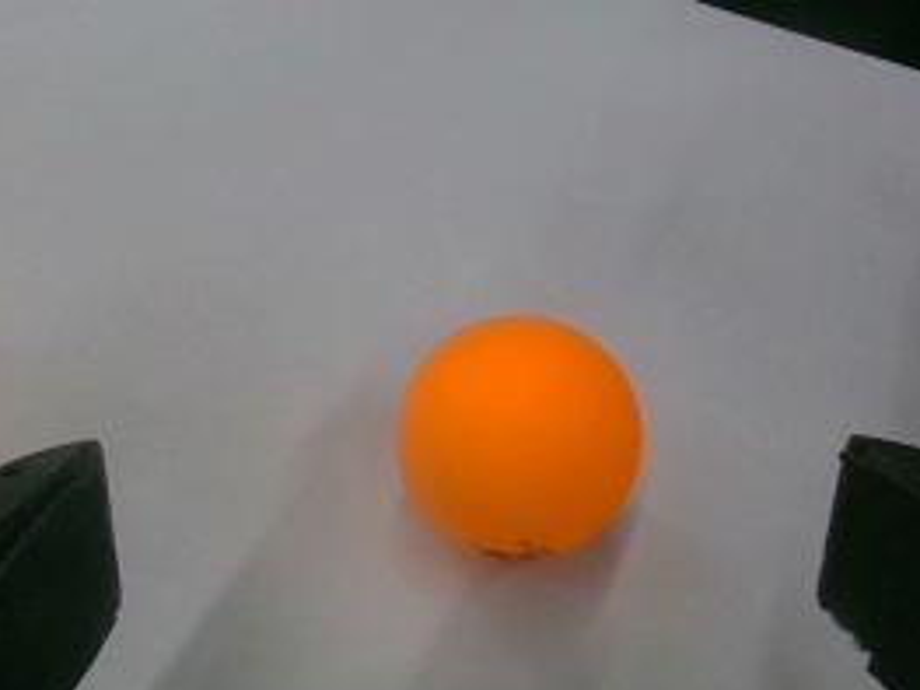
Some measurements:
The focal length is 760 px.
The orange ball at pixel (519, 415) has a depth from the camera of 11 centimetres.
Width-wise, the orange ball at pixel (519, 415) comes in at 4 centimetres.
